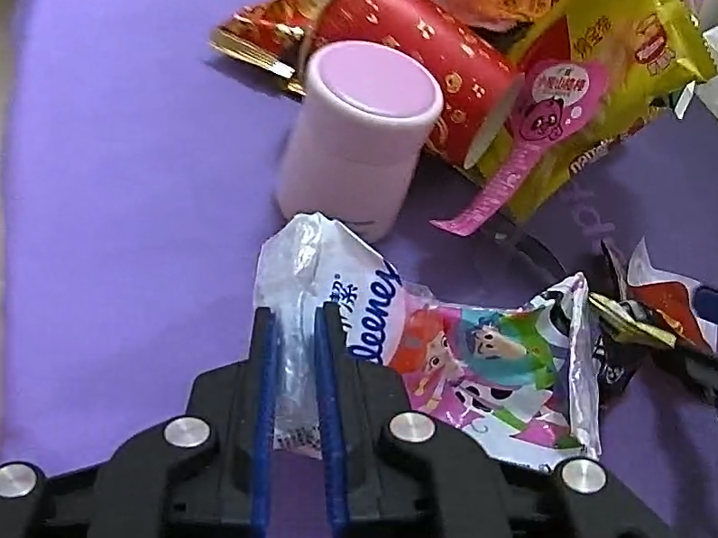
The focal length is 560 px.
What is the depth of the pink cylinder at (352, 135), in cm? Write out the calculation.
Real size ≈ 4.4 cm
Opposite edges: (297, 121), (419, 153)
Size in the image = √((419 - 297)² + (153 - 121)²) = 126 px
Distance = focal length × real size / size in the image = 560 × 4.4 / 126 = 19.6 cm
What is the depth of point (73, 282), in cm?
18.7
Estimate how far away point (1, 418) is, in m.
0.15
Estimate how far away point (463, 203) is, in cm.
25.1
